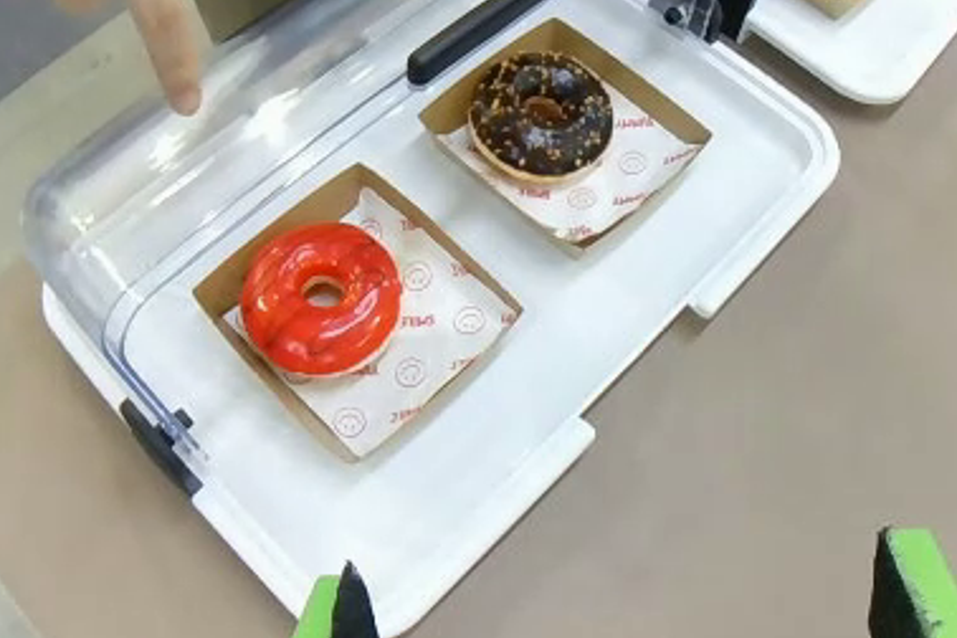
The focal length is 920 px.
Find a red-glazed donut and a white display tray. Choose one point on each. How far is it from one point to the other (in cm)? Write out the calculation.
Red-glazed donut: at (302, 335), depth ≈ 48.1 cm
White display tray: at (416, 512), depth ≈ 48.0 cm
Offset in the image plane ≈ 11.3 cm
Depth offset = 48.1 - 48.0 = 0.1 cm
Total distance = √(offset in the image plane² + depth offset²) = √(11.3² + 0.1²) = 11.3 cm
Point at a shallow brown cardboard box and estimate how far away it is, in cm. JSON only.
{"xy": [335, 196], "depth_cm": 54.0}
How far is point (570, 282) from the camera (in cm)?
54.9
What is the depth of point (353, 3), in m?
0.41
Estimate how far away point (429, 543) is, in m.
0.47
